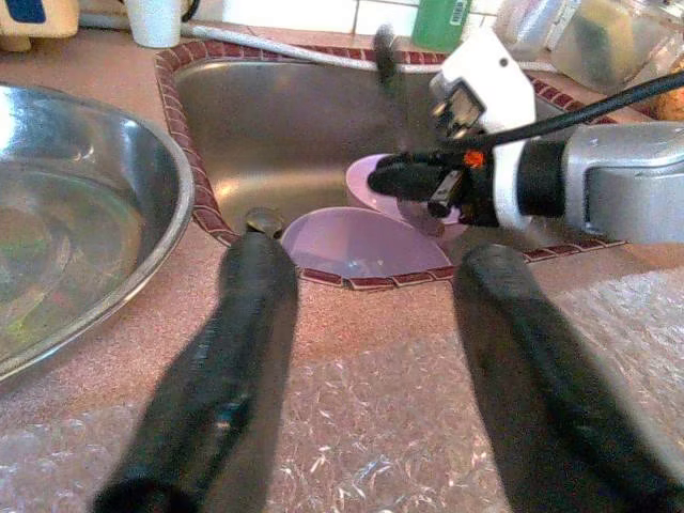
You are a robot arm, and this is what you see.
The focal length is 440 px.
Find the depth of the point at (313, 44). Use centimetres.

approximately 46.1 cm

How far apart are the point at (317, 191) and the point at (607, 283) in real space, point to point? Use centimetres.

approximately 34.1 cm

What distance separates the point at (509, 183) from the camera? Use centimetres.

approximately 23.3 cm

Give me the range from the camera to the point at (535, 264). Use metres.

approximately 0.217 m

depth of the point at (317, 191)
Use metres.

approximately 0.501 m

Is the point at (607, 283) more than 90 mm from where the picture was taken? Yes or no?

yes

